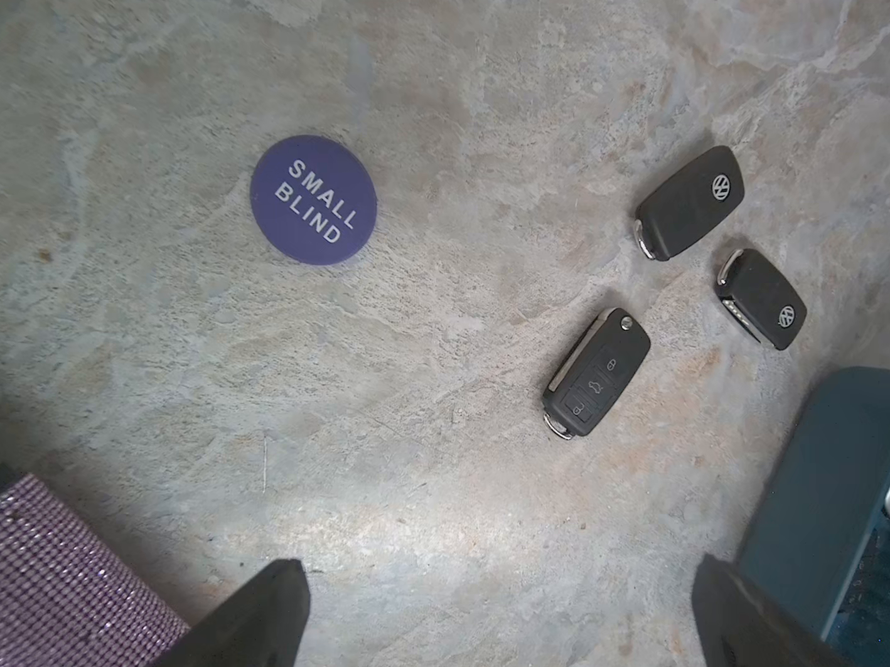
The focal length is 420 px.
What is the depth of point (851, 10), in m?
0.252
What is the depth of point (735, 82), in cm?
23.2
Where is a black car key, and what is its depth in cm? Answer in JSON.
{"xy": [595, 374], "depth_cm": 20.9}
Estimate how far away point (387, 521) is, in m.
0.201
